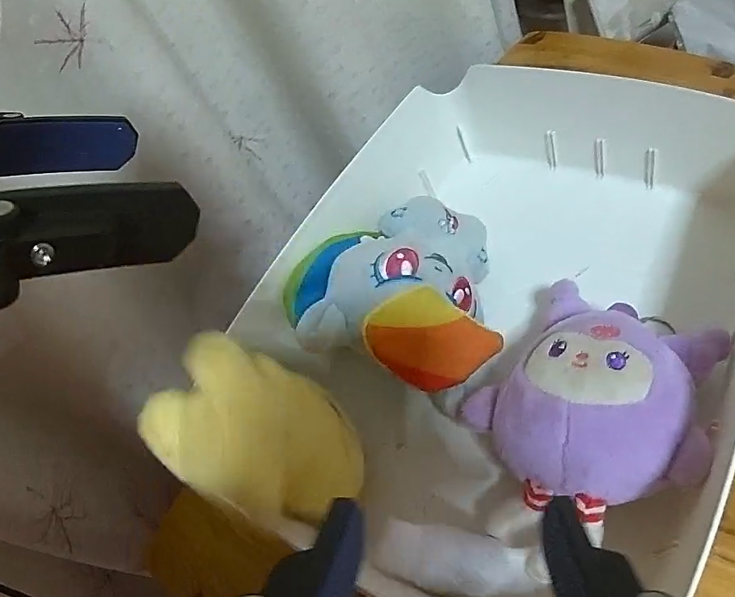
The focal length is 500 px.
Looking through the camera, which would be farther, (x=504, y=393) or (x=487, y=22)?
(x=487, y=22)

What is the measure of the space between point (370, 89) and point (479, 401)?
0.36 meters

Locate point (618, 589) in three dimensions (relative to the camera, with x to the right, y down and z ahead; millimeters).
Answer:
(43, 50, 69)

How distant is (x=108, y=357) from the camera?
359mm

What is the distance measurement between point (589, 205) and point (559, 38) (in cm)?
28.1

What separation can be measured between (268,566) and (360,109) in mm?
406

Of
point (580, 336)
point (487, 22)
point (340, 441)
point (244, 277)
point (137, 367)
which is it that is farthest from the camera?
point (487, 22)

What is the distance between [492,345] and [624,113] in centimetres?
18.3

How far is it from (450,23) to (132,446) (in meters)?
0.52

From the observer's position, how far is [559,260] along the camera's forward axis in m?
0.30

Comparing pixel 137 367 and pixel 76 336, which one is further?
pixel 137 367

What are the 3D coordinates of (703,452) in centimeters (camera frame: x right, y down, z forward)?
(13.1, 5.7, 15.7)

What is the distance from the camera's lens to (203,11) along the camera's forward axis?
0.35 metres

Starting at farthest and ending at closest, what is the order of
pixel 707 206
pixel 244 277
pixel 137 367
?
pixel 244 277 > pixel 137 367 > pixel 707 206

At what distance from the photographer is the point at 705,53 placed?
0.47m

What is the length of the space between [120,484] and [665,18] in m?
0.91

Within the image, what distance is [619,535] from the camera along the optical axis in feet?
0.63

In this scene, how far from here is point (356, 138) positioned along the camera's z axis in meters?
0.49

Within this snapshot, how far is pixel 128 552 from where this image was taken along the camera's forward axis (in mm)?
387

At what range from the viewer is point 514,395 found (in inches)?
7.95

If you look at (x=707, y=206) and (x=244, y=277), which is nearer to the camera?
(x=707, y=206)

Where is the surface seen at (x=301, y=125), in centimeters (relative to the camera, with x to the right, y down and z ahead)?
(-6.7, -16.5, 45.7)

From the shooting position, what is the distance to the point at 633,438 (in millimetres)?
164
